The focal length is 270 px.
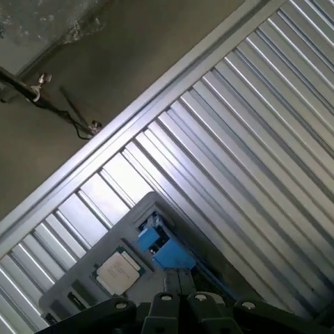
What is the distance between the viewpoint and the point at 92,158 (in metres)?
0.355

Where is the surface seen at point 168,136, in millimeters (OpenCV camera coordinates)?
(1, -39, 359)

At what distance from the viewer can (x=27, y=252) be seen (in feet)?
1.128

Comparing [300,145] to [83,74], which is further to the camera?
[83,74]

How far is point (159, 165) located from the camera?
0.357 metres

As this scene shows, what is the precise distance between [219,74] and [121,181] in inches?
7.61

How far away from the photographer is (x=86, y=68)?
120.2 centimetres

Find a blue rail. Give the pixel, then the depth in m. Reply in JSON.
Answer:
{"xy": [166, 253], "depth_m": 0.192}

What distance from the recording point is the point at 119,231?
13.47 inches

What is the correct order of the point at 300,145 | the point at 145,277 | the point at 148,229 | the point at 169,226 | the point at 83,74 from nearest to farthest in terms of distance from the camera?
the point at 148,229, the point at 169,226, the point at 145,277, the point at 300,145, the point at 83,74

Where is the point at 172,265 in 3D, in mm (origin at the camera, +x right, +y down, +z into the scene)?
(4, 69, 190)

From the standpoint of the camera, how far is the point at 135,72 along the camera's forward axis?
1.204 metres

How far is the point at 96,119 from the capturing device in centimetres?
118.4

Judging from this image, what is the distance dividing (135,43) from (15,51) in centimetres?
49.6

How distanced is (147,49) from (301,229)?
3.552 feet

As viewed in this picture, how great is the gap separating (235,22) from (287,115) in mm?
142

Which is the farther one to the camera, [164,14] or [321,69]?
[164,14]

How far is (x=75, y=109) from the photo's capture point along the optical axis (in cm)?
118.7
